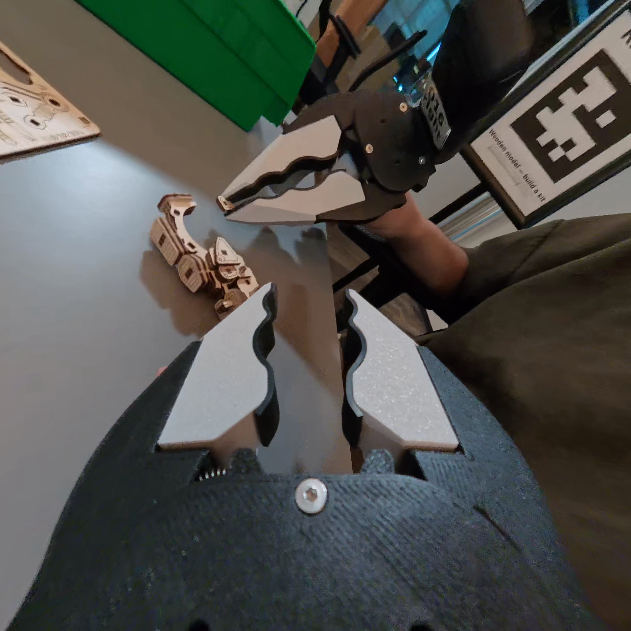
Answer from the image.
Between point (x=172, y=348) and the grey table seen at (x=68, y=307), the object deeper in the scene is point (x=172, y=348).
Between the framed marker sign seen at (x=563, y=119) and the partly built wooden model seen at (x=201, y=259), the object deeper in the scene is the framed marker sign.
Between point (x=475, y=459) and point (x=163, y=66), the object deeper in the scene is point (x=163, y=66).
